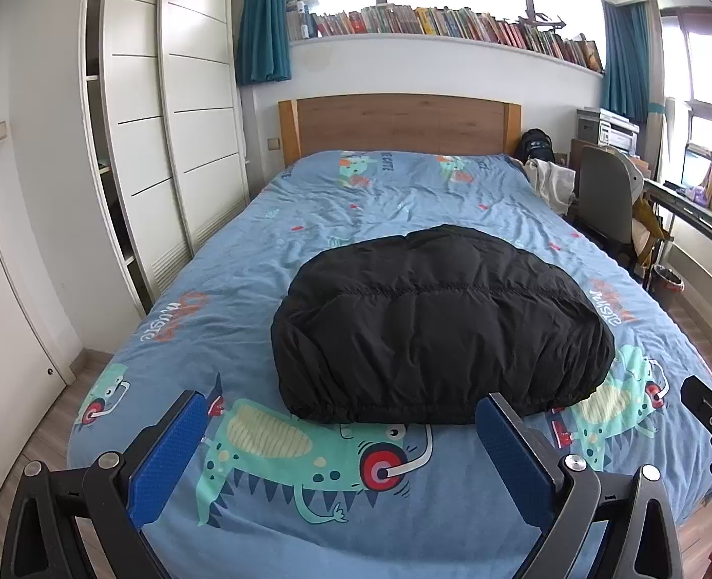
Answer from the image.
Please tell me the depth of the blue bedcover at [283, 511] as seen from the camera.
Options: 1.073 meters | 0.315 meters | 0.581 meters
=> 0.315 meters
Estimate the distance that separates the white wardrobe at [170, 156] and the spot at [305, 474].
Options: 5.794 meters | 2.795 meters | 1.349 meters | 0.651 meters
=> 1.349 meters
What is the direct line distance between the black jacket at [437, 325] and the spot at [496, 546]?
Options: 0.213 meters | 0.301 meters | 0.106 meters | 0.150 meters
=> 0.301 meters
